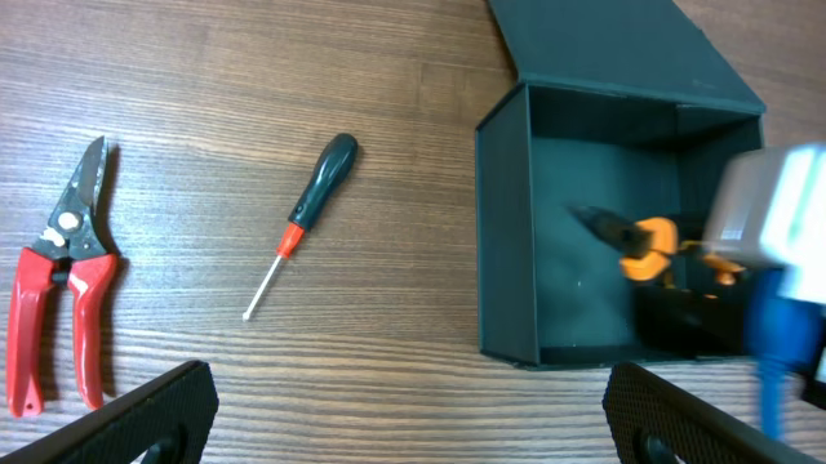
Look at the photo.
### Seen from the wrist camera, should the robot steer its gripper right or left to approach the lid?
Right

### If a wipe transition reveals the image starting from the left edge, is the gripper revealed before or after the lid?
Before

